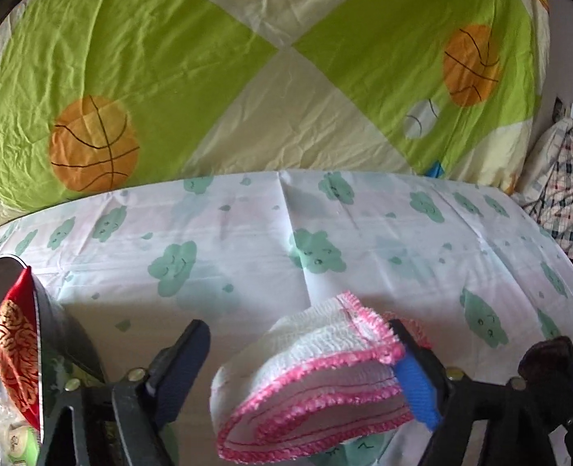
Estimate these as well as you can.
Question: how far behind pixel (x=314, y=440), depth-wise, is pixel (x=218, y=91)?
Answer: I'd say 167 mm.

Question: Compute the depth of pixel (x=463, y=310) in camera coordinates.
Answer: Its depth is about 166 mm.

Question: Estimate how far from the lens pixel (x=138, y=376) is.
Answer: Its depth is about 62 mm.

